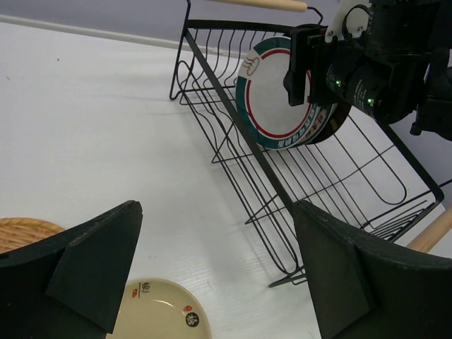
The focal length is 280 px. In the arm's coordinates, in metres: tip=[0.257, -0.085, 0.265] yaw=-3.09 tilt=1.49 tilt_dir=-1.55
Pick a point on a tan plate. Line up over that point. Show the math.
Tan plate: pixel (157, 308)
Spot straight below the gripper: (150, 293)
Error right in the image: about 0.012 m
Error up in the image: about -0.018 m
Image right, in the arm's axes = (cos(yaw), sin(yaw)) = (cos(-3.09), sin(-3.09)) = (-0.999, -0.052)
Image up, in the arm's axes = (-sin(yaw), cos(yaw)) = (0.052, -0.999)
Move = error right * image right + error up * image up = 0.012 * (-0.999, -0.052) + (-0.018) * (0.052, -0.999) = (-0.013, 0.017) m
Goal = tip + move = (0.257, -0.085) + (-0.013, 0.017) = (0.244, -0.068) m
Length of the move = sqrt((-0.013)^2 + 0.017^2) = 0.021 m
Lined up to begin with (within 0.02 m)? 0.021 >= 0.02, so no
